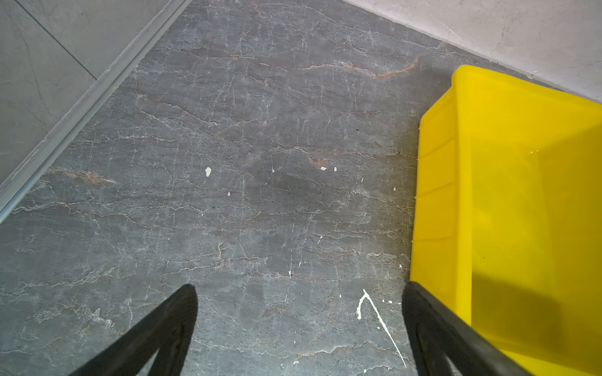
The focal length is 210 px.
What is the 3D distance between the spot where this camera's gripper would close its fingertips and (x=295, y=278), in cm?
12.4

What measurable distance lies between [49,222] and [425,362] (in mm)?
319

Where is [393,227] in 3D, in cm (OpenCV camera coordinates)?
(10.4, 5.1, 23.6)

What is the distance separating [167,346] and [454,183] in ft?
0.71

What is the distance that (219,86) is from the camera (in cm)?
27.2

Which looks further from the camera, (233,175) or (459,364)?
(233,175)

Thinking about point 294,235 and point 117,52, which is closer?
point 294,235

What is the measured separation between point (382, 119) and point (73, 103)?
0.43 metres

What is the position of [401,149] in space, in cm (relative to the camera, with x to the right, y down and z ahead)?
(12.8, -3.4, 26.8)

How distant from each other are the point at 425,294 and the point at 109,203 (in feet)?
0.92

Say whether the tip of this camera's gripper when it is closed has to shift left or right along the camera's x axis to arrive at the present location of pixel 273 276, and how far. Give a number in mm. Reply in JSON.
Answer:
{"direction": "left", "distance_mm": 27}

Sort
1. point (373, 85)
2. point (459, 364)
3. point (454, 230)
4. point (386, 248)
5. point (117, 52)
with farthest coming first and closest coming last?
1. point (117, 52)
2. point (373, 85)
3. point (386, 248)
4. point (454, 230)
5. point (459, 364)

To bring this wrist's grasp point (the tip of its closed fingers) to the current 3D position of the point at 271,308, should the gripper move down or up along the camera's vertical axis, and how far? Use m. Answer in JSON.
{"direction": "down", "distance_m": 0.064}

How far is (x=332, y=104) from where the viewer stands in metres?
0.28

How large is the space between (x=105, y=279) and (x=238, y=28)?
1.066 ft

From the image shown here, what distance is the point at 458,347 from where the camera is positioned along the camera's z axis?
0.206ft

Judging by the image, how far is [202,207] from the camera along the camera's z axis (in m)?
0.22

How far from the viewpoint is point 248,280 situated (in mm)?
206

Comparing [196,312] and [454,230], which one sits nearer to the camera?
[196,312]

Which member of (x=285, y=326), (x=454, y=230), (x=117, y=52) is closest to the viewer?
(x=454, y=230)

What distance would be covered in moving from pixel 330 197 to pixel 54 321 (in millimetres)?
271

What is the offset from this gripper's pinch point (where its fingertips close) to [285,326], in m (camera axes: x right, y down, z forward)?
(-0.014, 0.078, 0.102)

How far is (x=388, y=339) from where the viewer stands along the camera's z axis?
0.20 metres

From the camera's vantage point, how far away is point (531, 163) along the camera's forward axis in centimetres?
27.4

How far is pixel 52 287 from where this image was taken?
190mm

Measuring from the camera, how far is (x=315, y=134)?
0.864 ft

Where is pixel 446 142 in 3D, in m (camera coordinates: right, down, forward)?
(0.143, -0.033, 0.207)
